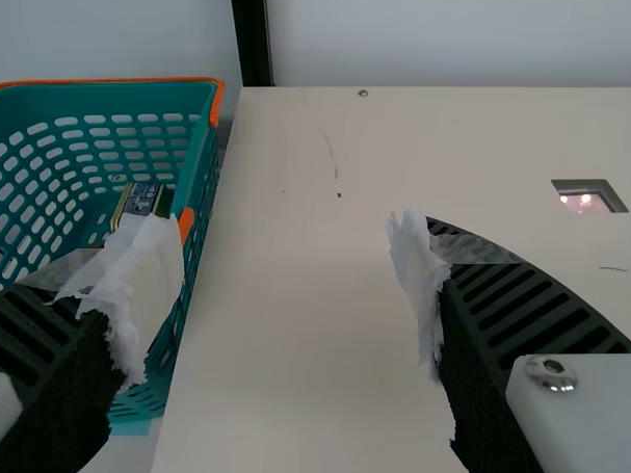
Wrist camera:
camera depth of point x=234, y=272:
0.359 m
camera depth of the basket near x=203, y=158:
0.375 m
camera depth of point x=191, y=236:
0.341 m
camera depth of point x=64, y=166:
0.540 m
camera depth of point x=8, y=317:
0.083 m
